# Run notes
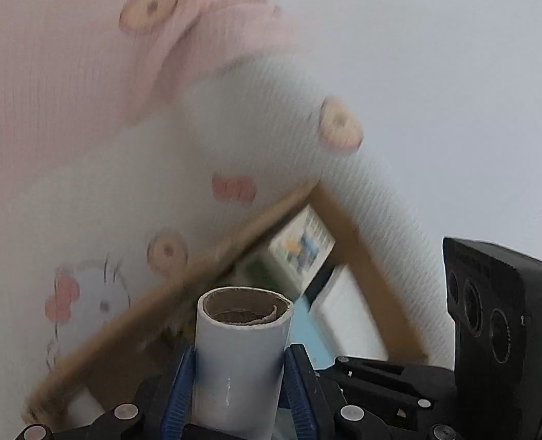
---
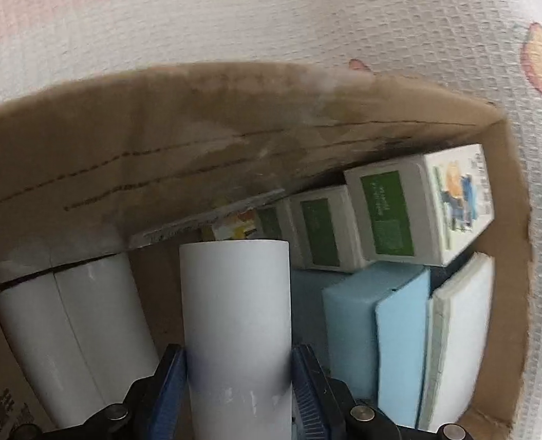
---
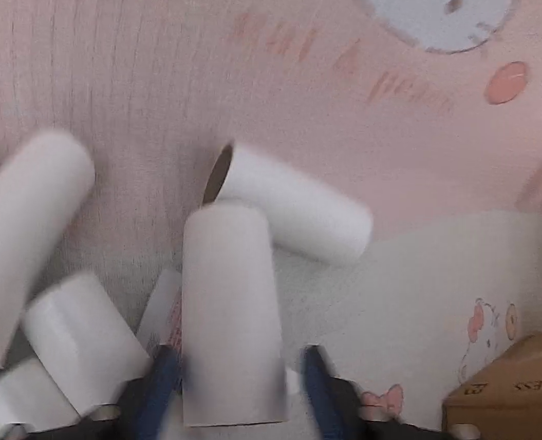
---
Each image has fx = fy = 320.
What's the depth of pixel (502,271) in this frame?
36.9 cm
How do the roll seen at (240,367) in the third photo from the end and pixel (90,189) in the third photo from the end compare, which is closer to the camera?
The roll seen at (240,367) in the third photo from the end
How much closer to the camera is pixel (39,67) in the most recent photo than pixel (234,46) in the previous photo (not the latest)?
16.0 cm
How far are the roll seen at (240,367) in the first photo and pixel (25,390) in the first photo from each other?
25.2 cm
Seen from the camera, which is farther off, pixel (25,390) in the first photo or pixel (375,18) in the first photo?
Pixel (375,18) in the first photo
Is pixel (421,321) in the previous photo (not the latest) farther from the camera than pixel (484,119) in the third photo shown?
Nope
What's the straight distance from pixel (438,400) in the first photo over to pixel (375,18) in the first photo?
41.4 cm
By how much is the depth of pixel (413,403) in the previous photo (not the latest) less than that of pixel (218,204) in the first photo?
25.4 cm
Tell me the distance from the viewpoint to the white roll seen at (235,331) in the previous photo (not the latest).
10.0 cm
